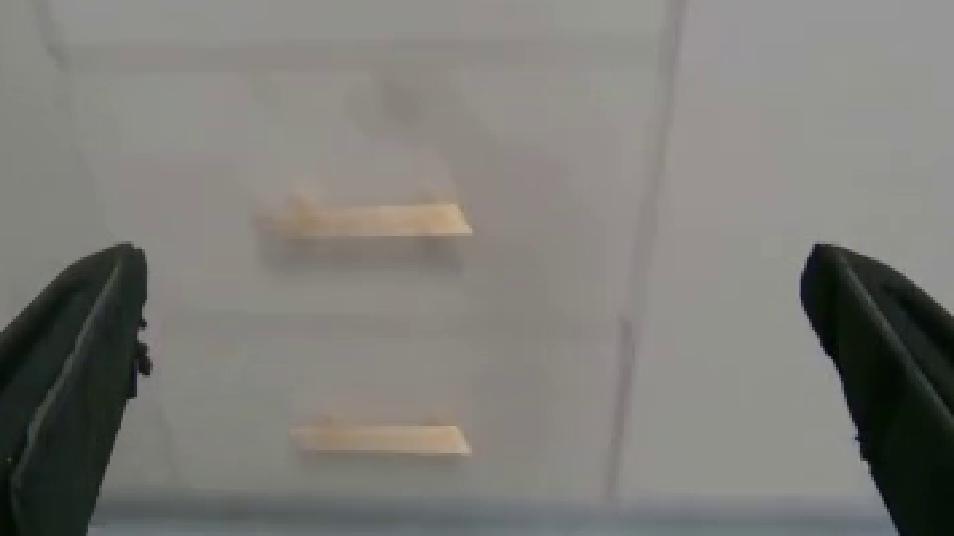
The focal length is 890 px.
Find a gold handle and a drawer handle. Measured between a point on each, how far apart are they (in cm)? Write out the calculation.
Gold handle: pixel (427, 221), depth ≈ 65.3 cm
Drawer handle: pixel (325, 438), depth ≈ 79.4 cm
Offset in the image plane ≈ 20.4 cm
Depth offset = 79.4 - 65.3 = 14.1 cm
Distance = √(offset in the image plane² + depth offset²) = √(20.4² + 14.1²) = 24.8 cm
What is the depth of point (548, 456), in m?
0.806
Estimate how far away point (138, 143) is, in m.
0.640
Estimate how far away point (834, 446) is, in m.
0.786
